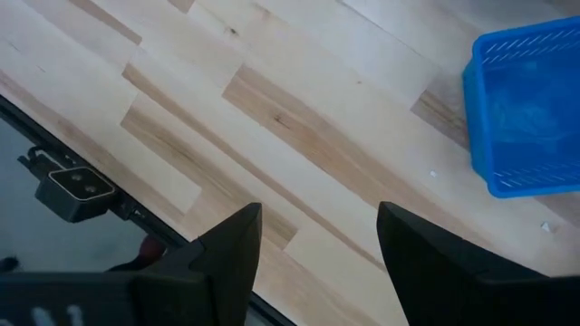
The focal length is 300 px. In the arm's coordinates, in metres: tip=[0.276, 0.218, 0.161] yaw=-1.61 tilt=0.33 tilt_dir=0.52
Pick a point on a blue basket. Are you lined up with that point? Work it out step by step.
Blue basket: pixel (522, 69)
Going straight down, the gripper lands at: (337, 168)
Offset right in the picture ≈ 0.155 m
Offset up in the picture ≈ 0.088 m
Picture right, in the arm's axes = (cos(yaw), sin(yaw)) = (cos(-1.61), sin(-1.61)) = (-0.039, -0.999)
Picture up, in the arm's axes = (-sin(yaw), cos(yaw)) = (0.999, -0.039)
Move = offset right * picture right + offset up * picture up = 0.155 * (-0.039, -0.999) + 0.088 * (0.999, -0.039) = (0.082, -0.158) m
Target = tip + move = (0.276, 0.218) + (0.082, -0.158) = (0.358, 0.060) m
Distance to move = sqrt(0.082^2 + (-0.158)^2) = 0.178 m
Lined up (within 0.02 m)? 0.178 >= 0.02, so no
